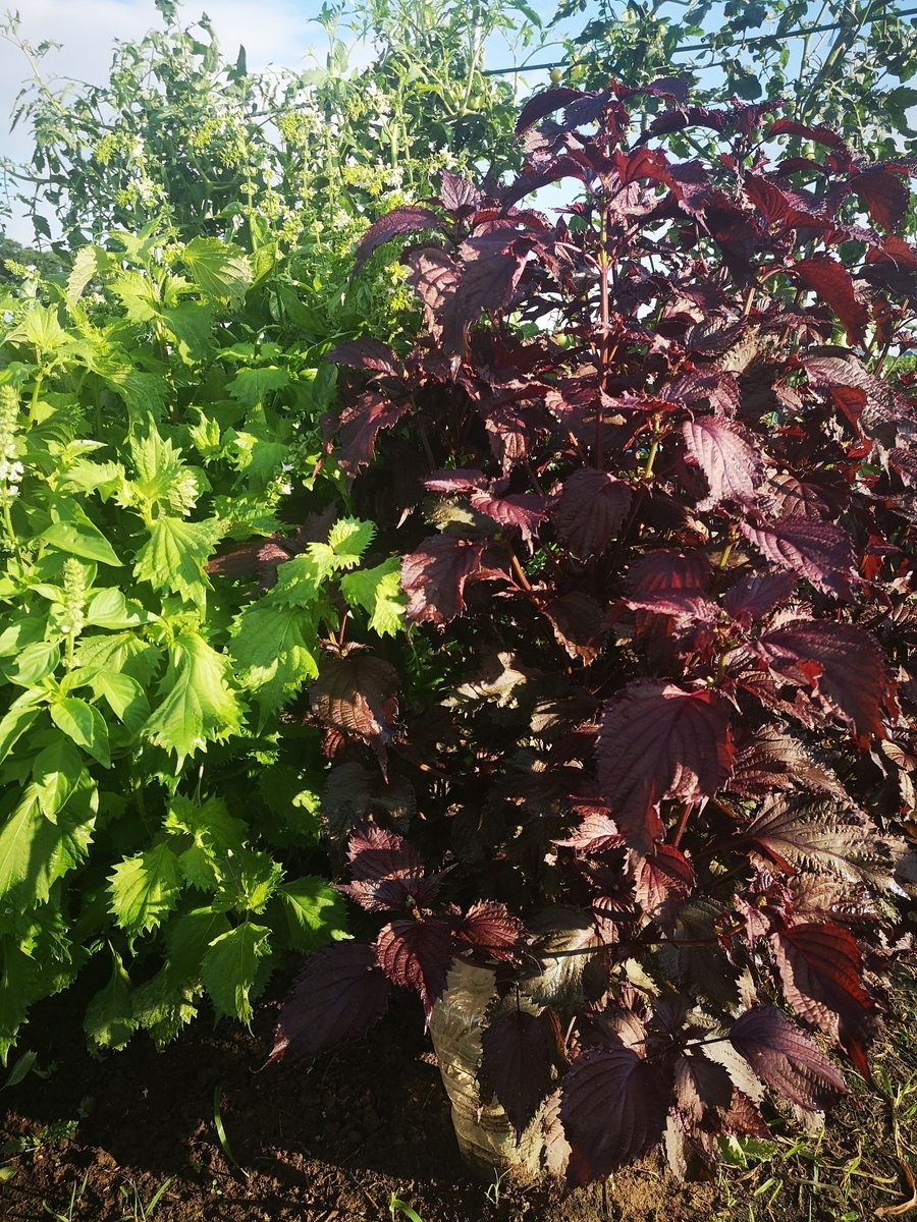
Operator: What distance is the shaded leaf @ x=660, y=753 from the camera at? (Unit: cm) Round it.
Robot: Somewhere near 74 centimeters.
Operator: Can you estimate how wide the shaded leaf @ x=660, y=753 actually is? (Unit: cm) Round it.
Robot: Looks like 10 centimeters.
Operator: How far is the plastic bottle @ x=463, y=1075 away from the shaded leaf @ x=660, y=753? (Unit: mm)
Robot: roughly 425 millimeters
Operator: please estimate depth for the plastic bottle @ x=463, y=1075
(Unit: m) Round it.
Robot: It's roughly 1.02 meters from the lens.
